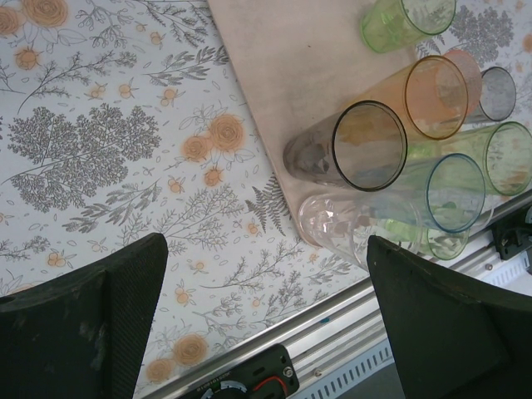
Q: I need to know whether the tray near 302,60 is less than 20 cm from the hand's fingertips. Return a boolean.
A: False
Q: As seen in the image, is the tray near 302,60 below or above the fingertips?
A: Above
